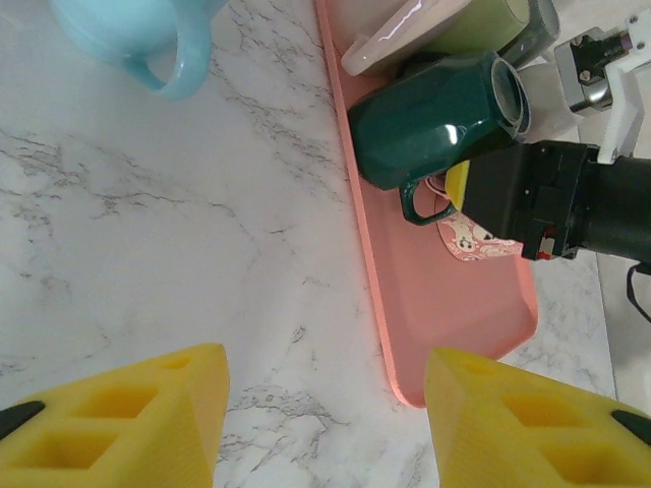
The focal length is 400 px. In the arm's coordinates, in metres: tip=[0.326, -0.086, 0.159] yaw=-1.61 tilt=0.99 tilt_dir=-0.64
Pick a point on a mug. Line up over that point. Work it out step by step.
Mug: pixel (437, 122)
Going straight down, the gripper lands at: (143, 348)
Gap right in the image ≈ 0.147 m
Gap up in the image ≈ 0.150 m
Image right, in the arm's axes = (cos(yaw), sin(yaw)) = (cos(-1.61), sin(-1.61)) = (-0.039, -0.999)
Image up, in the arm's axes = (-sin(yaw), cos(yaw)) = (0.999, -0.039)
Move = gap right · image right + gap up · image up = 0.147 · (-0.039, -0.999) + 0.150 · (0.999, -0.039) = (0.144, -0.153) m
Target = tip + move = (0.326, -0.086) + (0.144, -0.153) = (0.470, -0.239) m
Length of the move = √(0.144² + (-0.153)²) = 0.210 m
Lined up already (within 0.02 m)? 0.210 ≥ 0.02, so no
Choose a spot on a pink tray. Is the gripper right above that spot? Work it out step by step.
Pink tray: pixel (448, 305)
Going straight down, the gripper lands at: (143, 348)
Gap right in the image ≈ 0.271 m
Gap up in the image ≈ 0.040 m
Image right, in the arm's axes = (cos(yaw), sin(yaw)) = (cos(-1.61), sin(-1.61)) = (-0.039, -0.999)
Image up, in the arm's axes = (-sin(yaw), cos(yaw)) = (0.999, -0.039)
Move = gap right · image right + gap up · image up = 0.271 · (-0.039, -0.999) + 0.040 · (0.999, -0.039) = (0.029, -0.272) m
Target = tip + move = (0.326, -0.086) + (0.029, -0.272) = (0.355, -0.358) m
Length of the move = √(0.029² + (-0.272)²) = 0.274 m
Lined up (within 0.02 m)? 0.274 ≥ 0.02, so no
